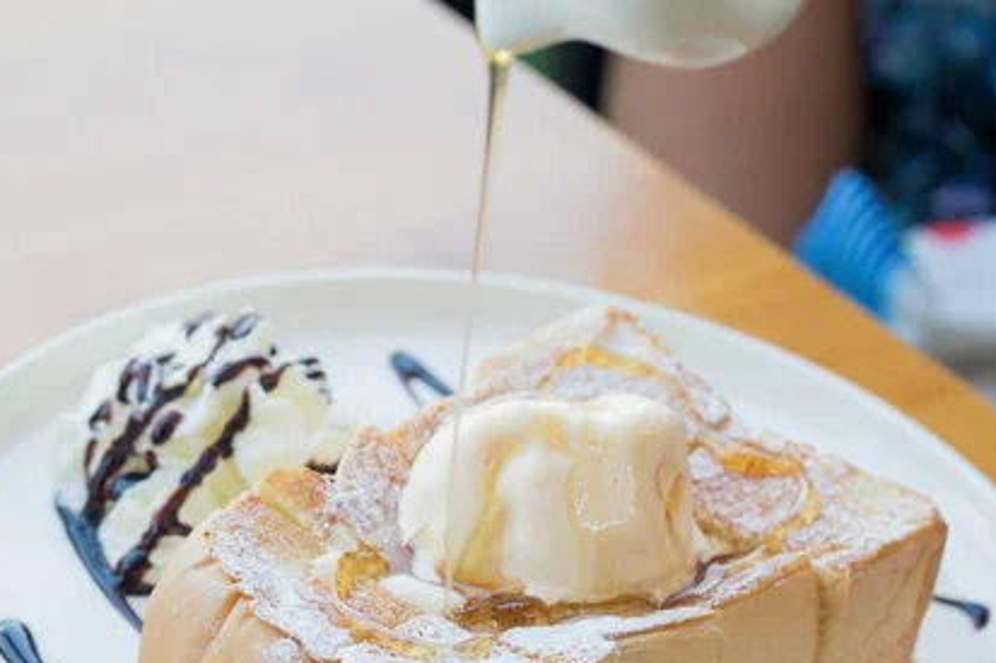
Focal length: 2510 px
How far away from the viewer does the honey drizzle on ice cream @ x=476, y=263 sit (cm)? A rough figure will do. 44 cm.
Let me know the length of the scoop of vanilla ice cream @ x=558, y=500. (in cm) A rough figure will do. 5 cm.
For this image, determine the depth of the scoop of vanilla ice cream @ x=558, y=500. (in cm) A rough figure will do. 43 cm.
